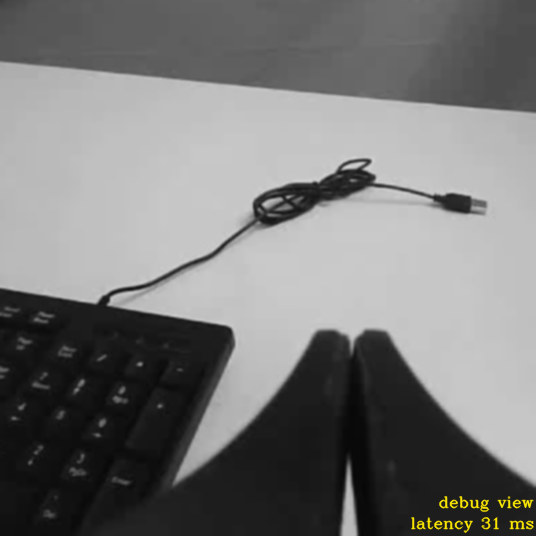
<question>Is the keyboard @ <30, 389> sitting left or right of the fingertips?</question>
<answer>left</answer>
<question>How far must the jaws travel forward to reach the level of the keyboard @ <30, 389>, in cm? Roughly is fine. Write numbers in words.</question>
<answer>sixteen centimetres</answer>
